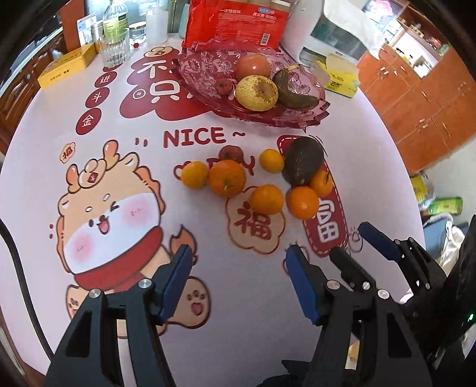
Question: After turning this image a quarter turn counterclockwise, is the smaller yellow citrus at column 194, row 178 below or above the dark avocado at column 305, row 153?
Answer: below

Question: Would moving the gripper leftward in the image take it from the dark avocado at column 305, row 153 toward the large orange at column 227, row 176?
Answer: yes

